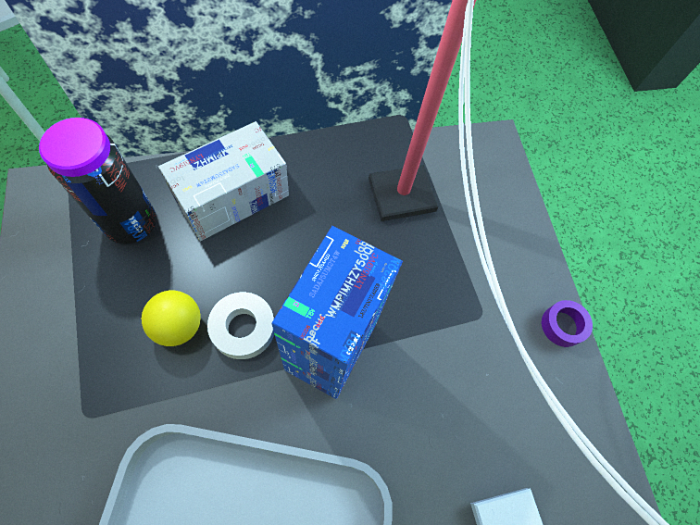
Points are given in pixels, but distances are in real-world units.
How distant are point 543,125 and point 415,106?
2.840 feet

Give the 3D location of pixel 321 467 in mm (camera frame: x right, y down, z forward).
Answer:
(-28, 200, 468)

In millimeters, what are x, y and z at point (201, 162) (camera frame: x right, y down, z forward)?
(-161, -108, 520)

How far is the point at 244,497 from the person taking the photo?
17.80 inches

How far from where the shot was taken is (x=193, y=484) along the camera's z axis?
453 mm

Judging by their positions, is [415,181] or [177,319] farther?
[415,181]

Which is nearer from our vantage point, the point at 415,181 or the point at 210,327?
the point at 210,327

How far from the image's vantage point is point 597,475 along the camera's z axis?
48.6cm

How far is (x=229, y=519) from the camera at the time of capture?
1.456 feet

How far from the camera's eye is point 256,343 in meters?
0.495

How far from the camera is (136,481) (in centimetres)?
45.1

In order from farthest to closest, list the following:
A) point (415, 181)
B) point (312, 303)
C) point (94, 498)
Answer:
point (415, 181)
point (94, 498)
point (312, 303)

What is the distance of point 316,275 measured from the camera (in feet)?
1.184

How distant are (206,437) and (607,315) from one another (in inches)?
50.74

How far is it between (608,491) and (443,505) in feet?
0.551

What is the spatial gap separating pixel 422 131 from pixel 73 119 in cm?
32.3

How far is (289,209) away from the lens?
22.92 inches
